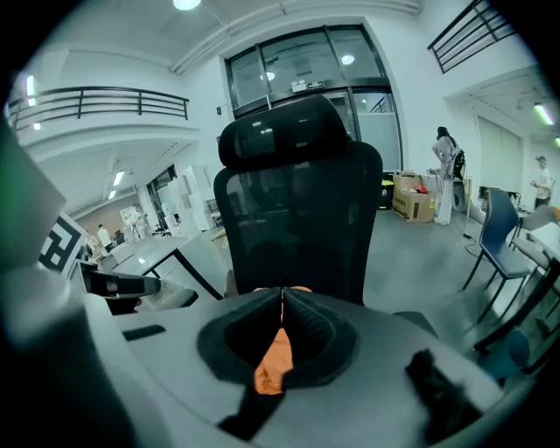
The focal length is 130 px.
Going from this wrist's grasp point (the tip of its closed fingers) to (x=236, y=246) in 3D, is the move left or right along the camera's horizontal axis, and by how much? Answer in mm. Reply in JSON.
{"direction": "left", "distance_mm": 156}

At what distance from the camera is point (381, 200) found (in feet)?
7.360

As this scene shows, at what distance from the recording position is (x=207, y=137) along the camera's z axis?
8.784 ft

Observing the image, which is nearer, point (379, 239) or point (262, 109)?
point (379, 239)

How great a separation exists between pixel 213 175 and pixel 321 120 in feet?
11.744

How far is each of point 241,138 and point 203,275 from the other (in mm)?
1768

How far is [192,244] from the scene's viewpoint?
2628mm

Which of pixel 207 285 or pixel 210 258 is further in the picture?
pixel 210 258

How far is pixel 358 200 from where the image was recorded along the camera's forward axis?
11.68 inches

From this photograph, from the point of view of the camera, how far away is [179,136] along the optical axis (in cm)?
224.3

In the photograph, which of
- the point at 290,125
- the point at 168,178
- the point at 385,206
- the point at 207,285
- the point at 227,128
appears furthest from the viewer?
the point at 168,178

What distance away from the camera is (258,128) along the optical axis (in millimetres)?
303

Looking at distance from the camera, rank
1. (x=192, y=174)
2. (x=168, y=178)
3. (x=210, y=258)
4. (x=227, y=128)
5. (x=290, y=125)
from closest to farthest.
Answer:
(x=290, y=125) < (x=227, y=128) < (x=210, y=258) < (x=192, y=174) < (x=168, y=178)

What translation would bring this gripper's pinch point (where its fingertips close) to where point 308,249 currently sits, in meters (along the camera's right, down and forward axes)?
(0.074, 0.020, 0.256)

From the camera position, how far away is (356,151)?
27.7cm

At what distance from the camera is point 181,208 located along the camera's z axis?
314.9 centimetres

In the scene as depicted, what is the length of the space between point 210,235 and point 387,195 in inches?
151.69

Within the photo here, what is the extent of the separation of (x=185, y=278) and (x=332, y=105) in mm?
2209

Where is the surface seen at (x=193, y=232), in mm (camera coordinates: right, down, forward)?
(-2551, 239, 3311)

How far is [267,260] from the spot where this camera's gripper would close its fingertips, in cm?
31.1

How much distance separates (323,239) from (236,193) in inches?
11.56

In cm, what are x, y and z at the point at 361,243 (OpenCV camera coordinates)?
(19.9, 5.1, 31.0)

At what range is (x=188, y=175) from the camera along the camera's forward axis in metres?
2.817

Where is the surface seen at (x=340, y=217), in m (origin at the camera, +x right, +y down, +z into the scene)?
(0.142, -0.016, 0.318)

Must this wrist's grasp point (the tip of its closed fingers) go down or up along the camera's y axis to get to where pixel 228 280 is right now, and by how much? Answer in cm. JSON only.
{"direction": "down", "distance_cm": 30.6}

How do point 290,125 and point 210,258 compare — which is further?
point 210,258

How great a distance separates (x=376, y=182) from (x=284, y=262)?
334 millimetres
